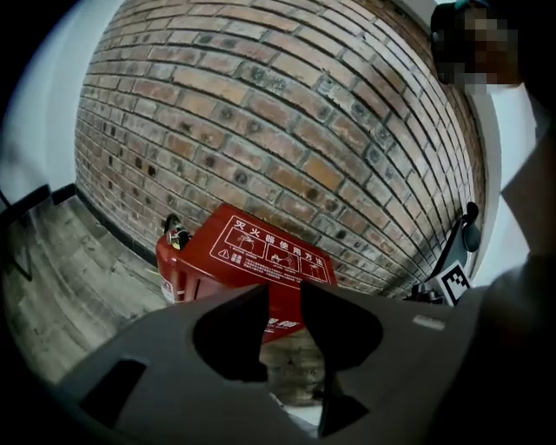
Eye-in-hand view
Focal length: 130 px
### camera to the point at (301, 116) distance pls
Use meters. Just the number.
0.25

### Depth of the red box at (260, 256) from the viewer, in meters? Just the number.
0.26

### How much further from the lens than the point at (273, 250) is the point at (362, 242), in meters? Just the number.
0.13

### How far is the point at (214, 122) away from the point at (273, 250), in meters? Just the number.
0.34

